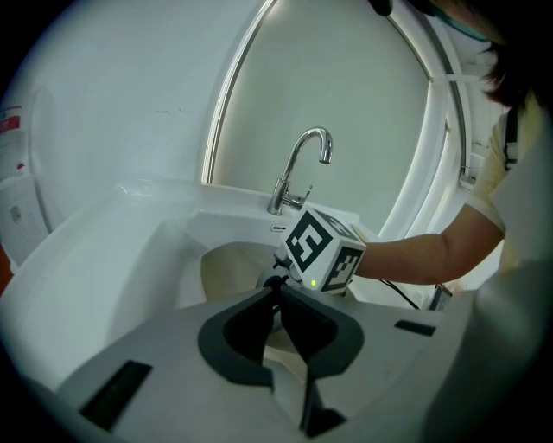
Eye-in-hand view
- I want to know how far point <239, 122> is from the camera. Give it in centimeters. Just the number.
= 41.9
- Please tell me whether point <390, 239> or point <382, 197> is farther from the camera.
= point <390, 239>
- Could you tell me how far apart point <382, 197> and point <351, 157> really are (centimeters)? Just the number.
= 54.9
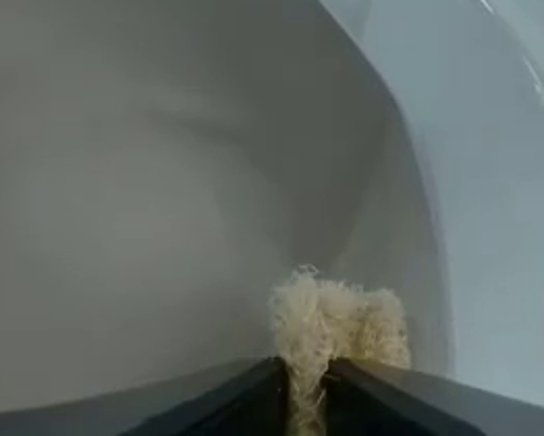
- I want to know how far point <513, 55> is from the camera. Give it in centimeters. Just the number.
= 9.9
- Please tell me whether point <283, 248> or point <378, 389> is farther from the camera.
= point <283, 248>
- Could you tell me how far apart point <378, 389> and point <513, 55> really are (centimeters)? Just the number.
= 13.8
